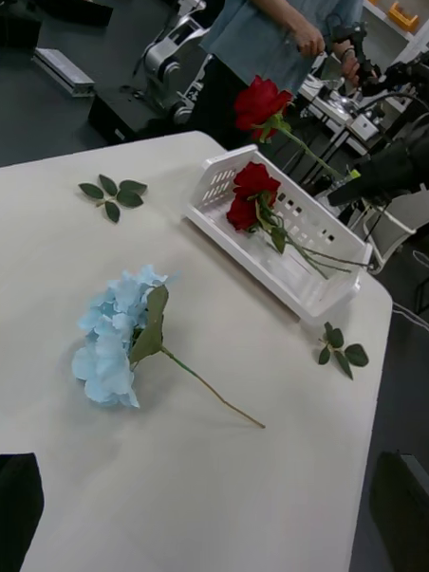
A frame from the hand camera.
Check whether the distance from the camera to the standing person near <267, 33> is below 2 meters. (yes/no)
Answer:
Yes.
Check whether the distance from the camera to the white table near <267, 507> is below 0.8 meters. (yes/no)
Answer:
Yes.
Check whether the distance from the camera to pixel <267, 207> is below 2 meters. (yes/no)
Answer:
Yes.
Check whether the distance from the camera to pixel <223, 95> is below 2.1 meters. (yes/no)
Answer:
Yes.
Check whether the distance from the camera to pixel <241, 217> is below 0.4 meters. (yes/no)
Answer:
No.
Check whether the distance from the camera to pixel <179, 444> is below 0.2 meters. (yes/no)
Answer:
No.
